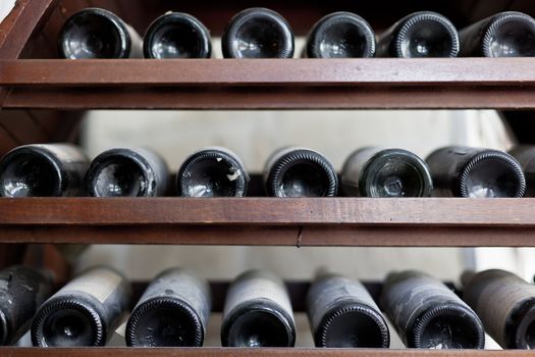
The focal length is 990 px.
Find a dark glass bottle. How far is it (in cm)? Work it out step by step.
Location: (430, 313)
Edges: (384, 286), (483, 346)
Apparent span = √((483 − 384)² + (346 − 286)²) = 116 px
Actual span ≈ 12.5 cm
Distance = focal length × actual span ÷ apparent span = 990 × 12.5 ÷ 116 = 106.7 cm
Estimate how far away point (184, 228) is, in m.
1.067
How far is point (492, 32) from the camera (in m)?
1.096
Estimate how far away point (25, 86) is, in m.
1.079
